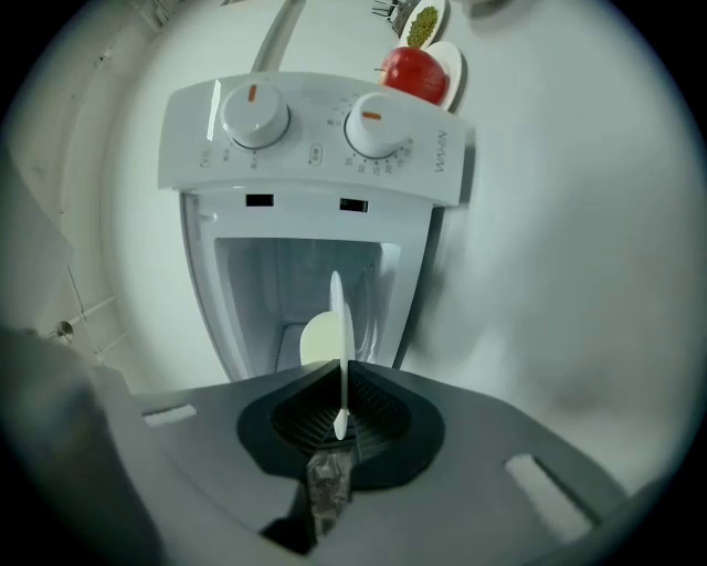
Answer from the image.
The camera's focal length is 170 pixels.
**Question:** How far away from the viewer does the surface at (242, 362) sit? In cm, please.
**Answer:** 18.4 cm.

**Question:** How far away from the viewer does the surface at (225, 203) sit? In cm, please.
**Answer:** 11.3 cm.

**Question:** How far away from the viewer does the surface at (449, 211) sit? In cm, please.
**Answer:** 15.8 cm.

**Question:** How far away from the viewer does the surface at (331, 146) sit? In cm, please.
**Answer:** 10.0 cm.

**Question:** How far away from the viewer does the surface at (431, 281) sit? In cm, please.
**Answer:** 19.2 cm.

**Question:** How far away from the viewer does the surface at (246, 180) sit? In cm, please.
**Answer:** 9.8 cm.

